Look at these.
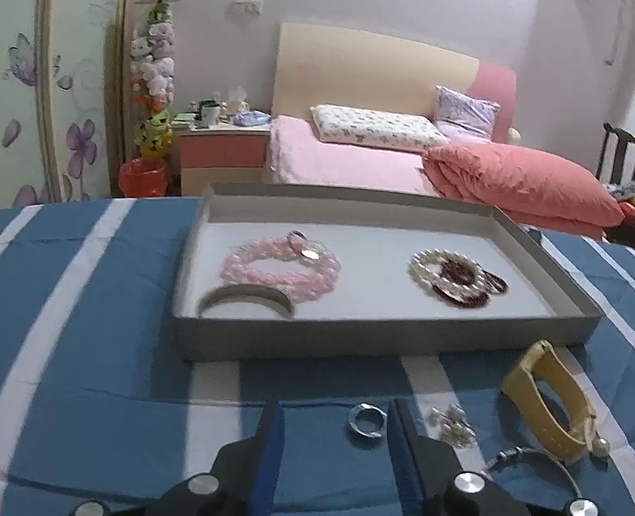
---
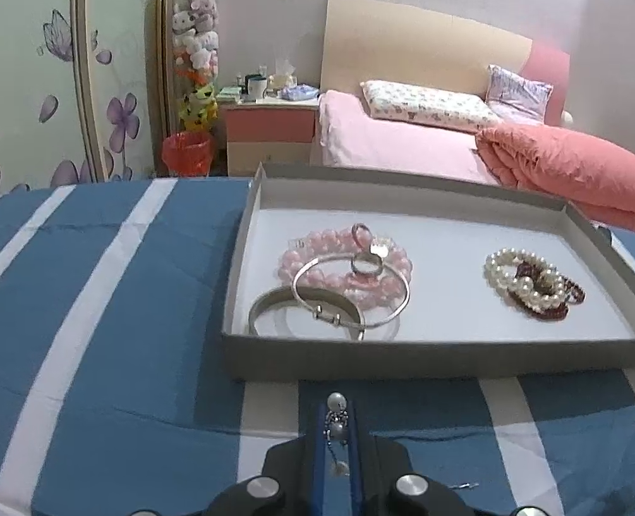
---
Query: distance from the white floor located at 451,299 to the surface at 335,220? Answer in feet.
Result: approx. 0.4 ft
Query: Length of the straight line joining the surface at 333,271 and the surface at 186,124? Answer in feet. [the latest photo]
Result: approx. 6.5 ft
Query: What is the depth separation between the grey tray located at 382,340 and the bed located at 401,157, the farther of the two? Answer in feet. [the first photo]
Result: approx. 5.0 ft
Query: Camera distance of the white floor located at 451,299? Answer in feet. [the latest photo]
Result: approx. 0.8 ft
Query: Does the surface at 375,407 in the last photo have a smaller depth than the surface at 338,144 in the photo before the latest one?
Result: yes
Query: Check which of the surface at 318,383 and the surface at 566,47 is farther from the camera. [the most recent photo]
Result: the surface at 566,47
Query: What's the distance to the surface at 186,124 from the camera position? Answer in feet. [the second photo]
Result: approx. 6.3 ft
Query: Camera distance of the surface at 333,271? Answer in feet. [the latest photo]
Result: approx. 0.8 ft
